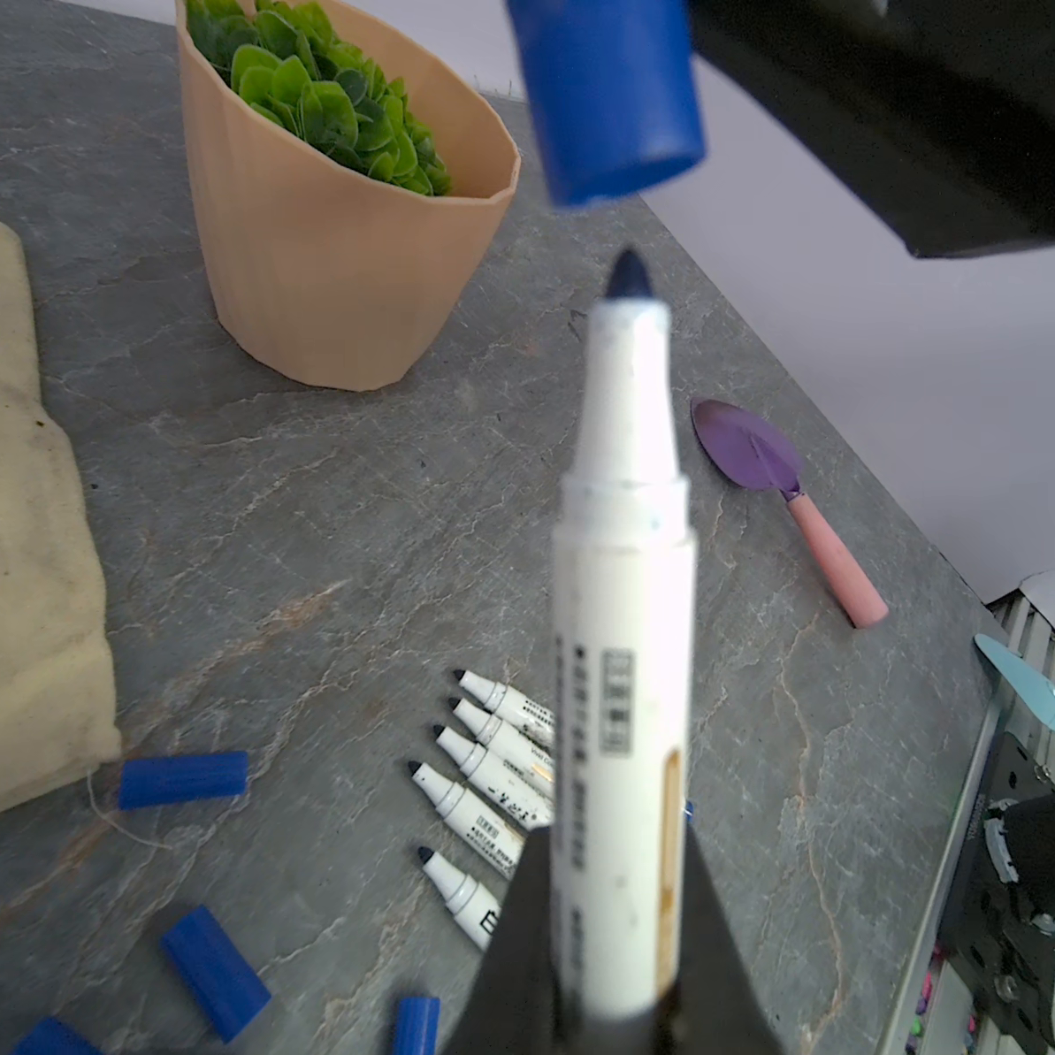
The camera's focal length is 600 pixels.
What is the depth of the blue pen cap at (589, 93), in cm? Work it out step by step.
Actual size ~ 1.2 cm
Opposite edges: (530, 106), (691, 72)
Size in the image = sqrt((691 - 530)**2 + (106 - 72)**2) = 165 px
Depth = focal length * actual size / size in the image = 600 * 1.2 / 165 = 4.4 cm
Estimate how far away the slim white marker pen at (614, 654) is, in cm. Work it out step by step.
Actual size ~ 1.2 cm
Opposite edges: (556, 654), (691, 656)
Size in the image = sqrt((691 - 556)**2 + (656 - 654)**2) = 135 px
Depth = focal length * actual size / size in the image = 600 * 1.2 / 135 = 5.3 cm
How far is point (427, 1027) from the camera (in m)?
0.19
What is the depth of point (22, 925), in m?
0.17
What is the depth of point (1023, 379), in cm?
54.7
